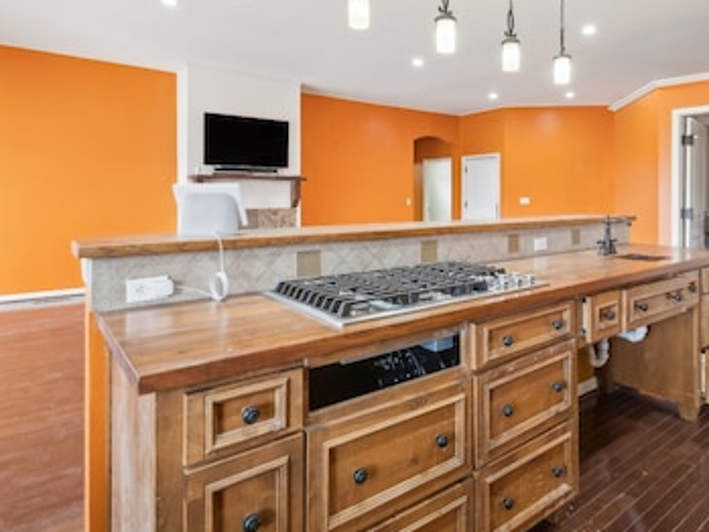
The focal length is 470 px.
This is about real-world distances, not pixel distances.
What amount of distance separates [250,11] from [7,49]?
309 centimetres

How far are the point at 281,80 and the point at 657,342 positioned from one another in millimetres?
5238

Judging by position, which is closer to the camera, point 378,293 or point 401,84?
point 378,293

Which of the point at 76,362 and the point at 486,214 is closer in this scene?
the point at 76,362

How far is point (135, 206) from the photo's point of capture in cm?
601

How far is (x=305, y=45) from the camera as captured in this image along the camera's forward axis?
4706mm

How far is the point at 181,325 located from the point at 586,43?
473 centimetres

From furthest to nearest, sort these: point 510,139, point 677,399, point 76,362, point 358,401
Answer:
point 510,139
point 76,362
point 677,399
point 358,401

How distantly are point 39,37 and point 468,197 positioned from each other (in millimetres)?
6622

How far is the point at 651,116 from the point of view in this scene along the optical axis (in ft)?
16.6

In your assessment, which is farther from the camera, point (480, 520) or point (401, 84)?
point (401, 84)

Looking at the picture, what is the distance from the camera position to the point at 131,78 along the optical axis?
573 cm

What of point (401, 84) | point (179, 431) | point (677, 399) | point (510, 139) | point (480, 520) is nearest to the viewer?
point (179, 431)

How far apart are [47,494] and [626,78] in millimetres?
6675

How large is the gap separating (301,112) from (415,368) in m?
6.10

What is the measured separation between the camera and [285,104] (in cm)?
613

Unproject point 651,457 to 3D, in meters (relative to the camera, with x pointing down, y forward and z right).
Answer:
(0.89, 2.24, 1.43)

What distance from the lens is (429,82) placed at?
611 cm

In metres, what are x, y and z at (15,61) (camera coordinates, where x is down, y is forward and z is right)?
(-2.25, 5.21, -3.59)

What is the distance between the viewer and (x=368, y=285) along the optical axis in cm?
157

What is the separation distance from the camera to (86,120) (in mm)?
5612

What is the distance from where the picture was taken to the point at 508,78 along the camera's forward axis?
5801 mm

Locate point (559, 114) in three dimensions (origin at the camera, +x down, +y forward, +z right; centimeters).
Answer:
(-261, 737, 354)
